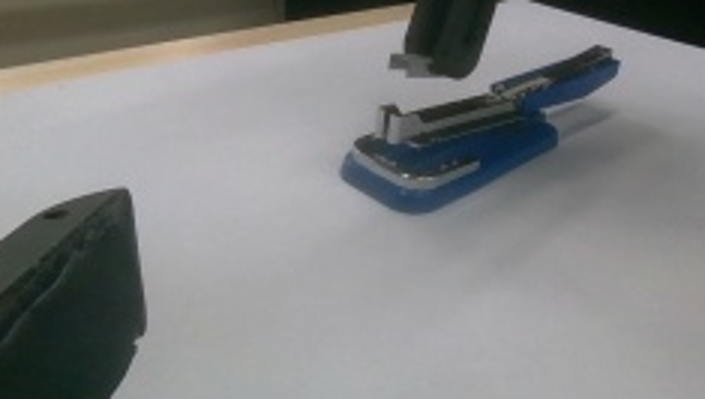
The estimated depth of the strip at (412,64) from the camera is 302 mm.
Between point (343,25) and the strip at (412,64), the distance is 316 mm.
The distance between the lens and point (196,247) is 272 mm.
